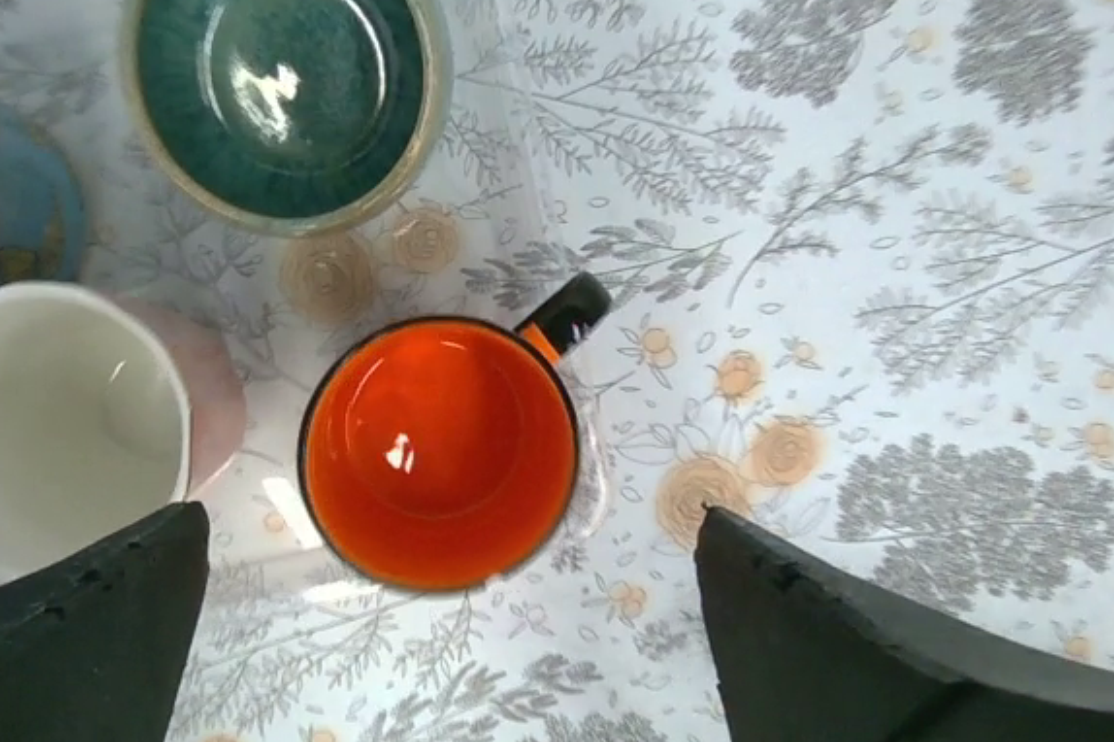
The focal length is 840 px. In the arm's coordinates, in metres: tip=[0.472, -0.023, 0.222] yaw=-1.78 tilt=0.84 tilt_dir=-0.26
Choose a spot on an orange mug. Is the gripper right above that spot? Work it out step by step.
Orange mug: pixel (441, 449)
Spot straight below the gripper: (425, 444)
Gap right in the image ~ 0.006 m
Gap up in the image ~ -0.002 m
Image right, in the arm's axes = (cos(yaw), sin(yaw)) = (cos(-1.78), sin(-1.78)) = (-0.208, -0.978)
Image up, in the arm's axes = (-sin(yaw), cos(yaw)) = (0.978, -0.208)
Move = gap right * image right + gap up * image up = 0.006 * (-0.208, -0.978) + (-0.002) * (0.978, -0.208) = (-0.003, -0.005) m
New position = tip + move = (0.472, -0.023) + (-0.003, -0.005) = (0.469, -0.028) m
Distance to move = sqrt((-0.003)**2 + (-0.005)**2) = 0.006 m
Lined up (within 0.02 m)? 0.006 < 0.02, so yes
